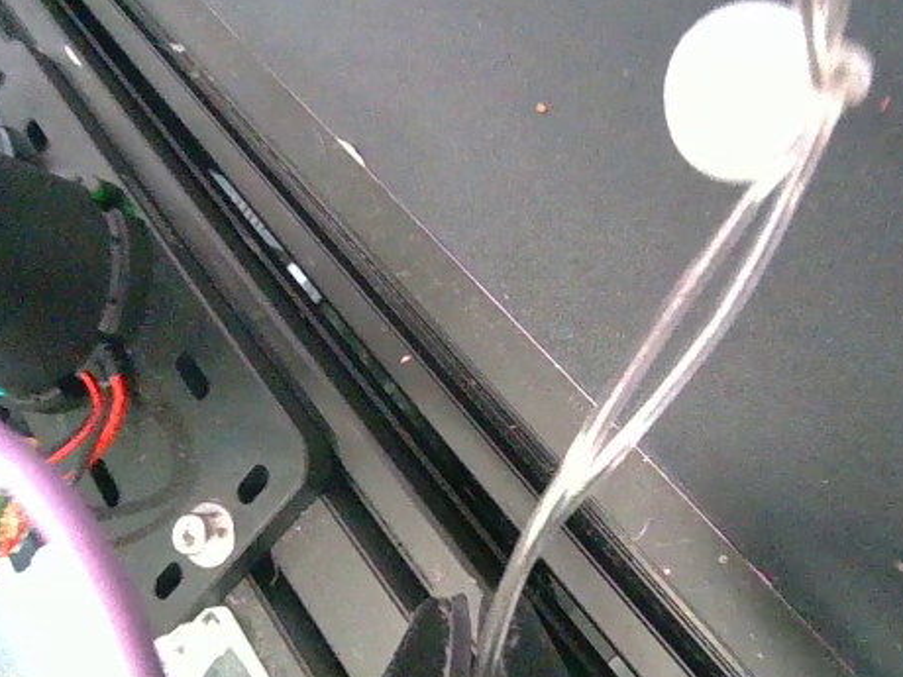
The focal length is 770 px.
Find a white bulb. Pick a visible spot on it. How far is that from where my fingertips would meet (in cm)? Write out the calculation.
Where the fingertips would meet: at (473, 638), depth ≈ 9.6 cm
White bulb: at (741, 95), depth ≈ 15.2 cm
Ahead = object depth - fingertip depth = 15.2 - 9.6 = 5.6 cm
Right of the fingertips ≈ 5.5 cm
Down from the fingertips ≈ -8.8 cm
Total distance = √(ahead² + right² + down²) = √(5.6² + 5.5² + (-8.8)²) = 11.8 cm
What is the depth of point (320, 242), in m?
0.203
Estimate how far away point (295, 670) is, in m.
0.180
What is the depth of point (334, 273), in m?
0.200
